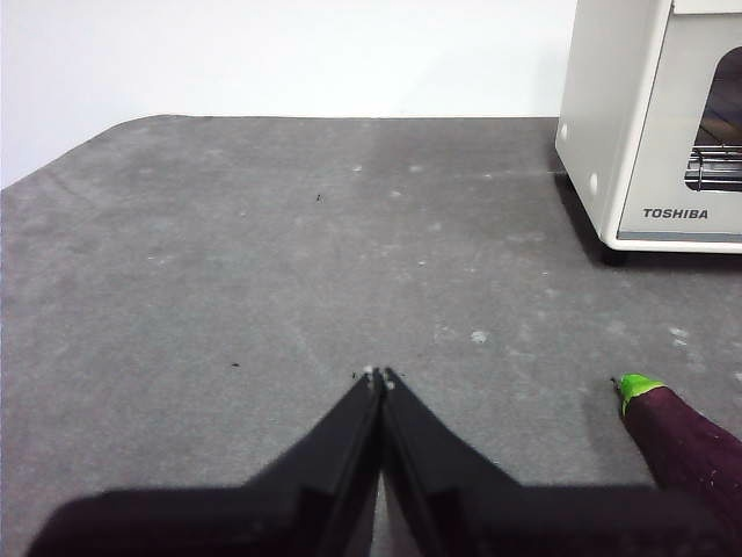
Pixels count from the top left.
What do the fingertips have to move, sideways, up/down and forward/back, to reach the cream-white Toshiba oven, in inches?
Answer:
6.5 in to the right; 1.7 in up; 9.1 in forward
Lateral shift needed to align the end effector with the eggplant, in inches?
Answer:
5.2 in to the right
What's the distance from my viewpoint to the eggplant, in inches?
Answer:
8.8 in
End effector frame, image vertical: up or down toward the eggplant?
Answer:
Down
